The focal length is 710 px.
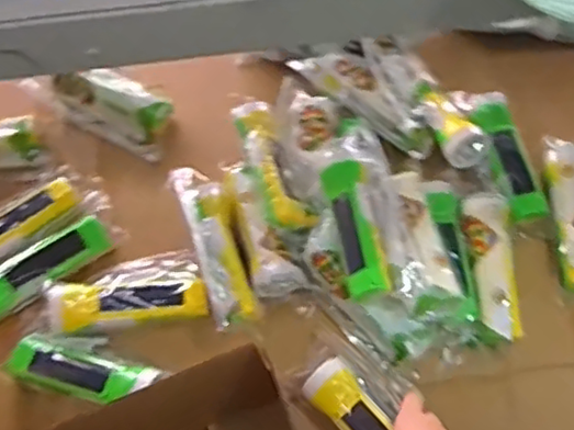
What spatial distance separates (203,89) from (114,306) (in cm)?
33.6

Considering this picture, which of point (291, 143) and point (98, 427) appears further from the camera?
point (291, 143)

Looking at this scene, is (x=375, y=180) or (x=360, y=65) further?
(x=360, y=65)

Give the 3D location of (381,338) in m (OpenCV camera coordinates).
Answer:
(0.101, 0.131, 0.749)

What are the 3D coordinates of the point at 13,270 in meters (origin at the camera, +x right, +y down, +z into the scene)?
(-0.301, 0.061, 0.811)

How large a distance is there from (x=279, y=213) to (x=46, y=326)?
27.7 cm

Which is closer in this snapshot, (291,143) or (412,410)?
(412,410)

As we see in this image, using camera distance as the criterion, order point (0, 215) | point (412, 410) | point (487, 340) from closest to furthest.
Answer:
1. point (412, 410)
2. point (487, 340)
3. point (0, 215)

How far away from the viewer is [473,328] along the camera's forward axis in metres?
0.764

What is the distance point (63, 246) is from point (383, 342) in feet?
1.233

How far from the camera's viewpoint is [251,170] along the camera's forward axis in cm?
86.0

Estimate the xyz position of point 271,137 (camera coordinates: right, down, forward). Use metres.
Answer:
(-0.018, -0.093, 0.848)

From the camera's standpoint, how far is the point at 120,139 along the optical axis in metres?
0.920

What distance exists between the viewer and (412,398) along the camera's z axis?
0.696m

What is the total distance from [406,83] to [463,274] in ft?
0.820

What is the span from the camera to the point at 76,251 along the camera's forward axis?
2.696 feet

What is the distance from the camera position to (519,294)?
2.535ft

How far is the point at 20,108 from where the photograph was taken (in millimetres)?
949

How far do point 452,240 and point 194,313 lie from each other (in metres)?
0.302

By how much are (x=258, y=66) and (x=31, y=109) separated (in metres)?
0.303

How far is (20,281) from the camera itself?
806 millimetres

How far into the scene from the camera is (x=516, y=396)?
74.5 centimetres

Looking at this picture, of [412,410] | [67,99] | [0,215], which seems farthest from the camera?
[67,99]
